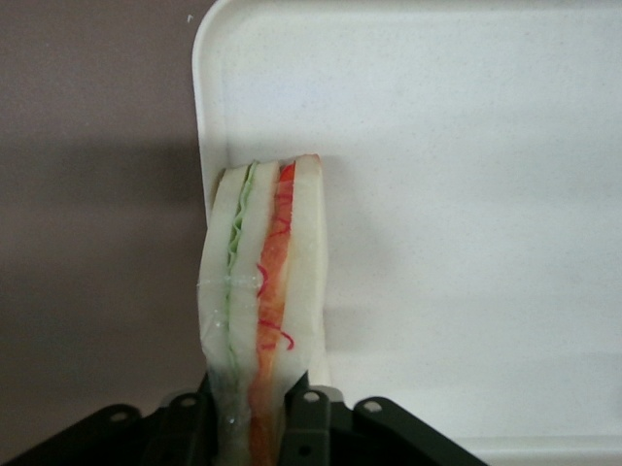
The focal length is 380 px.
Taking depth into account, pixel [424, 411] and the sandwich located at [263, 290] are 6.3 inches apart.
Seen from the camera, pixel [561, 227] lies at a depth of 7.8 inches.
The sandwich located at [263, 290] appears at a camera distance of 5.1 inches.
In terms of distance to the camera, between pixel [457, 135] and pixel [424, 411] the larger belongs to pixel [424, 411].
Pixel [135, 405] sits 9.1 inches from the camera.
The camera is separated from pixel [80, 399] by 9.0 inches.
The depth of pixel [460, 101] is 7.0 inches.
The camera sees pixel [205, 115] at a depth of 7.1 inches.
